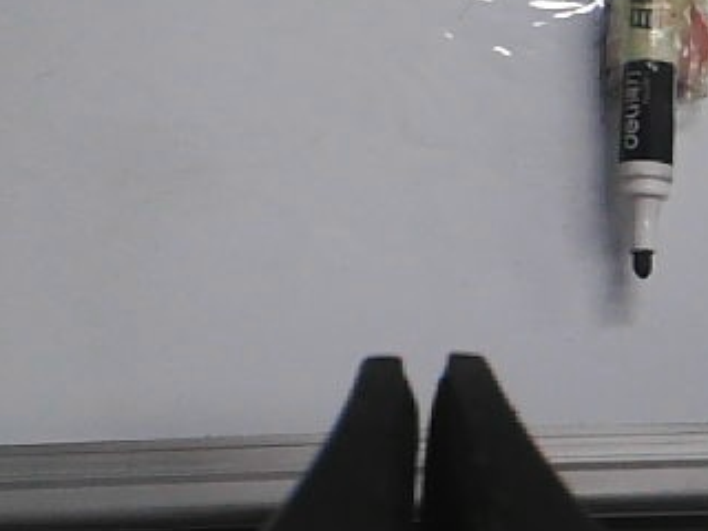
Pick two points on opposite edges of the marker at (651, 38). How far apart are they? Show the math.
True span ≈ 1.9 cm
Opposite edges: (608, 37), (679, 39)
Span in the image = √((679 - 608)² + (39 - 37)²) = 71 px
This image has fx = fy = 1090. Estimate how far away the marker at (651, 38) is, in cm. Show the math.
Distance from the camera = focal length · true span / span in the image = 1090 · 1.9 / 71 = 29.2 cm
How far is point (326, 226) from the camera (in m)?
0.304
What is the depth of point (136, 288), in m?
0.298
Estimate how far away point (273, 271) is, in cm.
30.0
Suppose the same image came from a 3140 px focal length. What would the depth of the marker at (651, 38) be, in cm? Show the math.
Distance from the camera = focal length · true span / span in the image = 3140 · 1.9 / 71 = 84.0 cm
